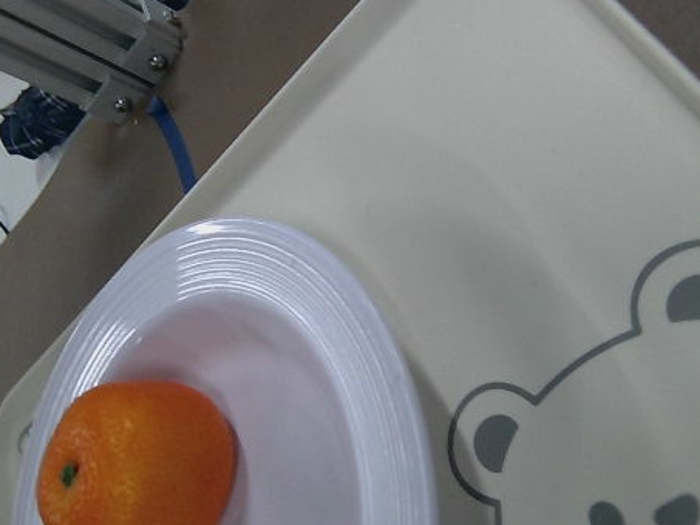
So which is further, the spot at 476,122 or the spot at 93,133?
Options: the spot at 476,122 | the spot at 93,133
the spot at 93,133
Compare the spot at 648,130 with the spot at 302,47: which one is closer to the camera?
Options: the spot at 302,47 | the spot at 648,130
the spot at 648,130
distance the spot at 648,130 and the spot at 261,377
Options: 22 centimeters | 11 centimeters | 16 centimeters | 31 centimeters
16 centimeters
i need the depth for the spot at 302,128
Options: 31 centimeters | 58 centimeters
31 centimeters
How far away from the viewer does the spot at 368,408 sit?
Options: 8 centimeters | 13 centimeters | 34 centimeters | 21 centimeters
21 centimeters
Less than 20 centimeters between the lens and the spot at 261,377?
Options: Yes | No
No
